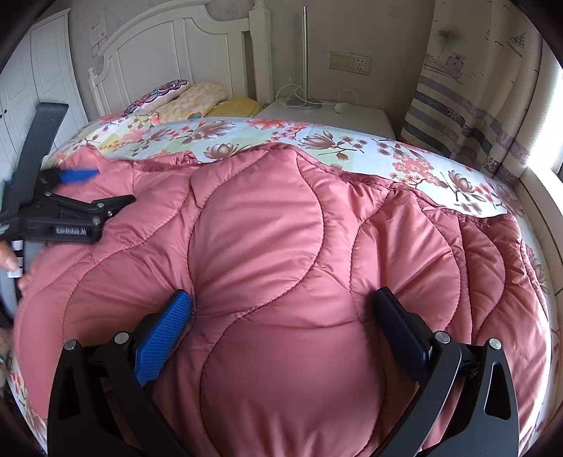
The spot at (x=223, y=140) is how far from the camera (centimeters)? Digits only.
28.4

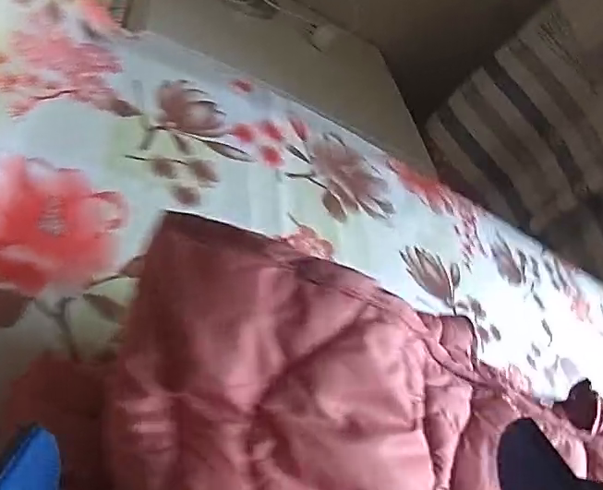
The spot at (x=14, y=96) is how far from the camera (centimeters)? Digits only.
23.5

